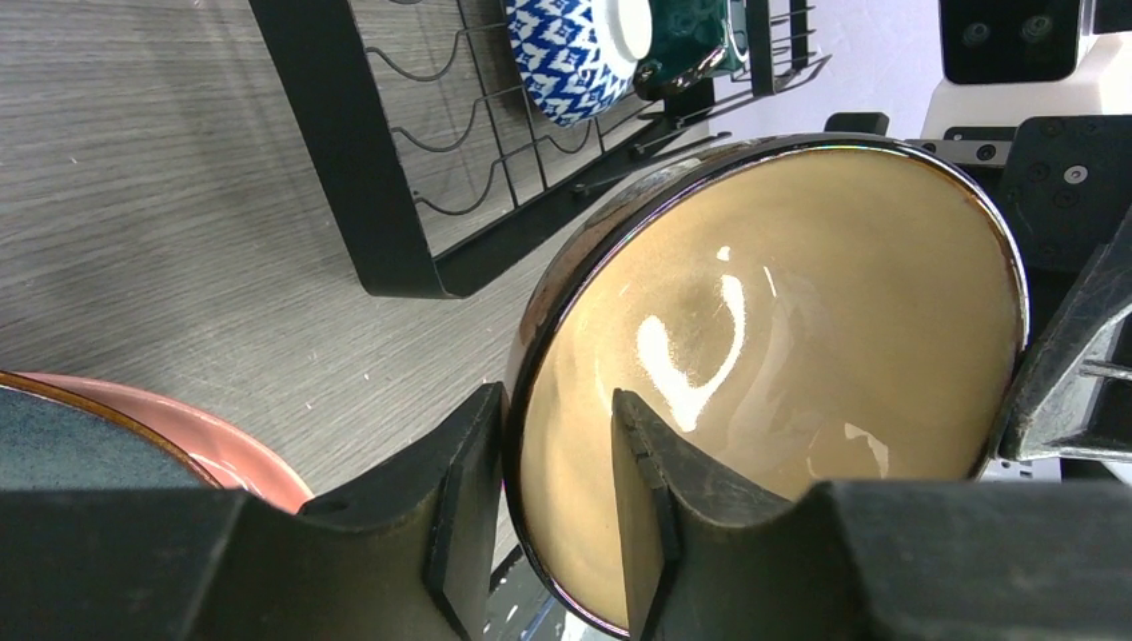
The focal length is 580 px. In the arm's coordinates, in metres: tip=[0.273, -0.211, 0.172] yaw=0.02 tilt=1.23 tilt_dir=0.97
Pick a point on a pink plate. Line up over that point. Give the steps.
Pink plate: pixel (246, 466)
Where the gripper would land: (553, 393)
Error right in the picture ~ -0.022 m
Error up in the picture ~ -0.029 m
Picture right, in the arm's axes = (cos(yaw), sin(yaw)) = (cos(0.02), sin(0.02)) = (1.000, 0.020)
Picture up, in the arm's axes = (-sin(yaw), cos(yaw)) = (-0.020, 1.000)
Move = error right * picture right + error up * picture up = -0.022 * (1.000, 0.020) + (-0.029) * (-0.020, 1.000) = (-0.021, -0.029) m
Target = tip + move = (0.273, -0.211) + (-0.021, -0.029) = (0.252, -0.240) m
Distance to move = sqrt((-0.021)**2 + (-0.029)**2) = 0.036 m
Lined up already (within 0.02 m)? 0.036 >= 0.02, so no
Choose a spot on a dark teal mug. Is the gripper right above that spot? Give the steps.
Dark teal mug: pixel (697, 50)
Where the gripper would land: (553, 393)
Error right in the picture ~ 0.299 m
Error up in the picture ~ 0.226 m
Picture right, in the arm's axes = (cos(yaw), sin(yaw)) = (cos(0.02), sin(0.02)) = (1.000, 0.020)
Picture up, in the arm's axes = (-sin(yaw), cos(yaw)) = (-0.020, 1.000)
Move = error right * picture right + error up * picture up = 0.299 * (1.000, 0.020) + 0.226 * (-0.020, 1.000) = (0.294, 0.232) m
Target = tip + move = (0.273, -0.211) + (0.294, 0.232) = (0.567, 0.021) m
Distance to move = sqrt(0.294**2 + 0.232**2) = 0.375 m
Lined up (within 0.02 m)? 0.375 >= 0.02, so no
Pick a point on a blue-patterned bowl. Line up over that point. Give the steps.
Blue-patterned bowl: pixel (580, 39)
Where the gripper would land: (553, 393)
Error right in the picture ~ 0.164 m
Error up in the picture ~ 0.184 m
Picture right, in the arm's axes = (cos(yaw), sin(yaw)) = (cos(0.02), sin(0.02)) = (1.000, 0.020)
Picture up, in the arm's axes = (-sin(yaw), cos(yaw)) = (-0.020, 1.000)
Move = error right * picture right + error up * picture up = 0.164 * (1.000, 0.020) + 0.184 * (-0.020, 1.000) = (0.160, 0.187) m
Target = tip + move = (0.273, -0.211) + (0.160, 0.187) = (0.433, -0.024) m
Distance to move = sqrt(0.160**2 + 0.187**2) = 0.246 m
Lined up already (within 0.02 m)? 0.246 >= 0.02, so no
